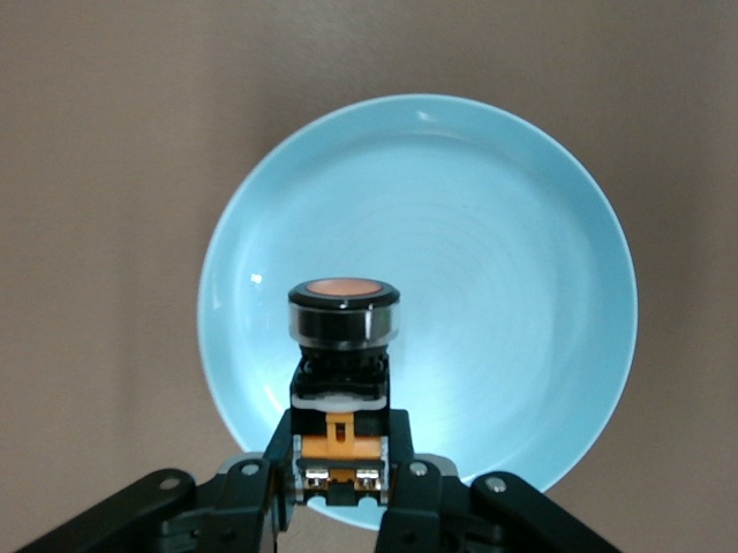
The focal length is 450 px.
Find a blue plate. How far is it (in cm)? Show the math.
Position in the image: (439, 196)
Edges: (208, 253), (635, 313)
Apparent size = √((635 − 208)² + (313 − 253)²) = 431 px
Physical size ≈ 18.1 cm
Distance from the camera = focal length × physical size ÷ apparent size = 450 × 18.1 ÷ 431 = 18.9 cm
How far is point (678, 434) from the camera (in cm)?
21.8
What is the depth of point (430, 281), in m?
0.200
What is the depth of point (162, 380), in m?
0.203
